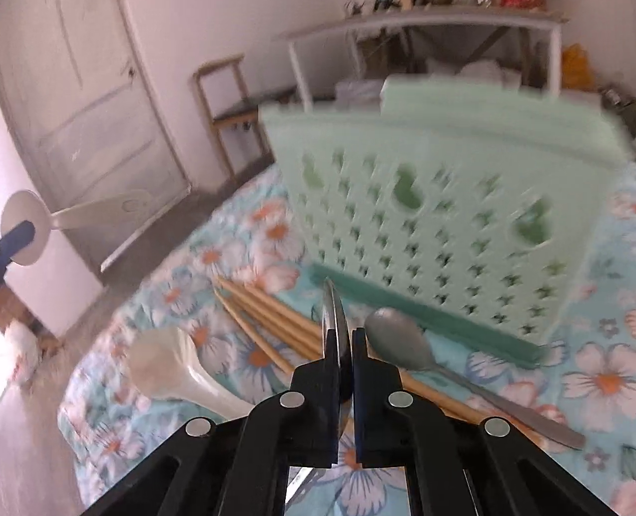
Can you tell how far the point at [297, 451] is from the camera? 0.07 m.
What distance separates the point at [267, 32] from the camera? 1.60 m.
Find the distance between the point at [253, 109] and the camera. 1.35 m.
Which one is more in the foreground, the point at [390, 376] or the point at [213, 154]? The point at [390, 376].
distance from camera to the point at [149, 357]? 0.22 m.
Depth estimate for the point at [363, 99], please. 1.29 m.
